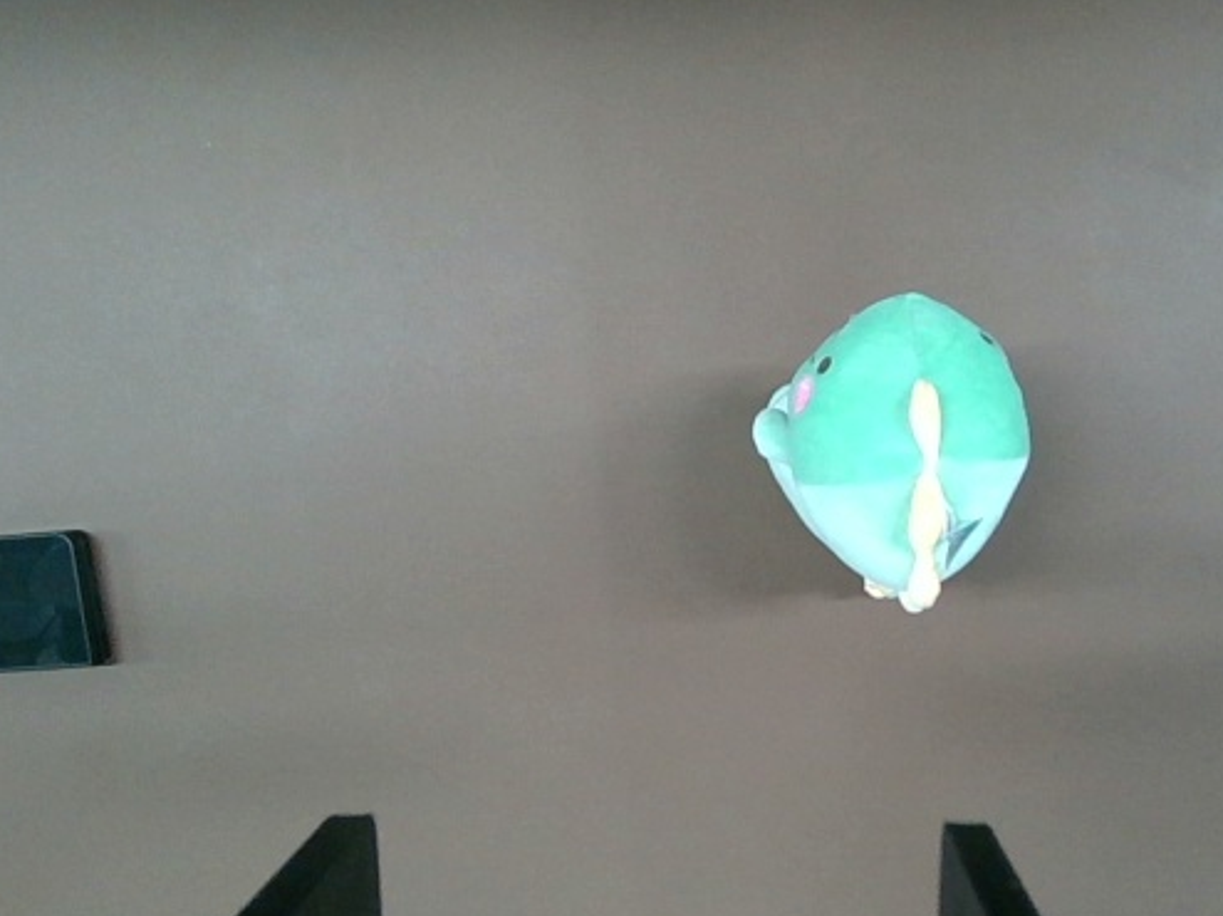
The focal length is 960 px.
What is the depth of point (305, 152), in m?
0.555
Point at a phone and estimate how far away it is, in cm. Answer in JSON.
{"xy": [38, 597], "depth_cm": 58.0}
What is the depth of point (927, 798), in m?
0.585
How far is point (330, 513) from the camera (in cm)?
58.0
